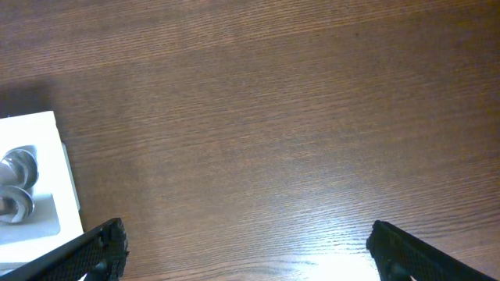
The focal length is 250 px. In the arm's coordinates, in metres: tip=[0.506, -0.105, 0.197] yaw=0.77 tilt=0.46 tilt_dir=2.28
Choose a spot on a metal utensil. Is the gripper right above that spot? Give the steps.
Metal utensil: pixel (16, 200)
Where the gripper would land: (243, 174)
Offset right in the picture ≈ -0.224 m
Offset up in the picture ≈ -0.023 m
Picture right, in the arm's axes = (cos(yaw), sin(yaw)) = (cos(0.77), sin(0.77)) = (0.718, 0.696)
Picture up, in the arm's axes = (-sin(yaw), cos(yaw)) = (-0.696, 0.718)
Move = offset right × picture right + offset up × picture up = -0.224 × (0.718, 0.696) + (-0.023) × (-0.696, 0.718) = (-0.145, -0.172) m
New position = tip + move = (0.506, -0.105) + (-0.145, -0.172) = (0.361, -0.277) m
Distance to move = √((-0.145)² + (-0.172)²) = 0.225 m
Lined up (within 0.02 m)? 0.225 ≥ 0.02, so no
